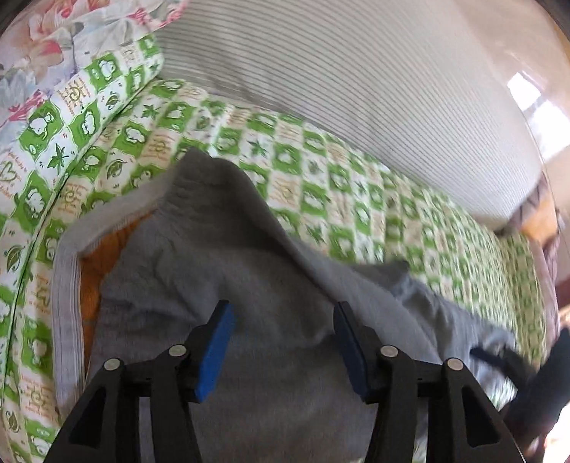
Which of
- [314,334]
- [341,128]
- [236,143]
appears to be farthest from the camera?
[341,128]

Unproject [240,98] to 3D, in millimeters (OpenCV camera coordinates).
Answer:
(-72, -216, 332)

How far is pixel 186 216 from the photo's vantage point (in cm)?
17.0

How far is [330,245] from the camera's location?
0.819ft

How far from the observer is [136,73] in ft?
0.60

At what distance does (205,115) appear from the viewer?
23.2cm

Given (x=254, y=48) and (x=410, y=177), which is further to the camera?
(x=410, y=177)

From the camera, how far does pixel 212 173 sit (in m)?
0.18

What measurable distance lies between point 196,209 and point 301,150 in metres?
0.16

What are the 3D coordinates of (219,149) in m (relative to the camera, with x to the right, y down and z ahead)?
(-0.069, -0.086, 0.230)

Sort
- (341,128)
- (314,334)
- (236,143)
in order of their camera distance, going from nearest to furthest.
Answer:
(314,334)
(236,143)
(341,128)

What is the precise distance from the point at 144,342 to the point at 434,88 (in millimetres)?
467

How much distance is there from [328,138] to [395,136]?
0.14 m

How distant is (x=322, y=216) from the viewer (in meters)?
0.26

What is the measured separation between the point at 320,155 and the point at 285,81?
0.14 m

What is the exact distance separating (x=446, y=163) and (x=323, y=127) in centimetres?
26.9

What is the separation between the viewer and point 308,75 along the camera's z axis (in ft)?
0.96

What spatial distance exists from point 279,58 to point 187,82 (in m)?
0.14

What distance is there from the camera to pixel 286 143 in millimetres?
272

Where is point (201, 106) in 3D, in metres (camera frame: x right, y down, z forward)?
(-0.095, -0.147, 0.233)

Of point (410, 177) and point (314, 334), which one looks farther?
point (410, 177)

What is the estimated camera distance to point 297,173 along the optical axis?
26.3cm

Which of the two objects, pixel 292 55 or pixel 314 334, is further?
pixel 292 55
